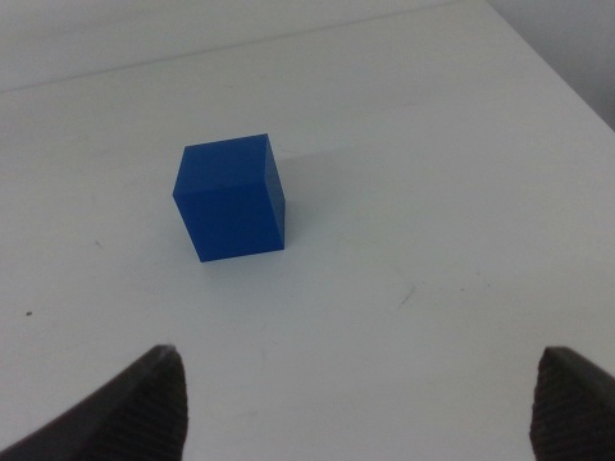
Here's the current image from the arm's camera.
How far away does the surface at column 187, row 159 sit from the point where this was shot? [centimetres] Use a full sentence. The surface at column 187, row 159 sits 34.0 cm from the camera.
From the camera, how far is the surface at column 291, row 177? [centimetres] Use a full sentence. The range from the camera to the surface at column 291, row 177 is 40.4 cm.
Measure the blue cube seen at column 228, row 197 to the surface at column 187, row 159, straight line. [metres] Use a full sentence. The blue cube seen at column 228, row 197 and the surface at column 187, row 159 sit about 0.042 m from each other.
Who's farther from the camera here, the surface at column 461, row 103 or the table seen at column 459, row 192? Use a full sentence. Of the surface at column 461, row 103 and the table seen at column 459, row 192, the one sitting further away is the surface at column 461, row 103.
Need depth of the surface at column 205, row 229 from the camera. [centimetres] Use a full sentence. The surface at column 205, row 229 lies at roughly 33.1 cm from the camera.
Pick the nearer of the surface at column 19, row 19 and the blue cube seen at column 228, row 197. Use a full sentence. Weighing the surface at column 19, row 19 against the blue cube seen at column 228, row 197 for camera distance, the nearer is the blue cube seen at column 228, row 197.
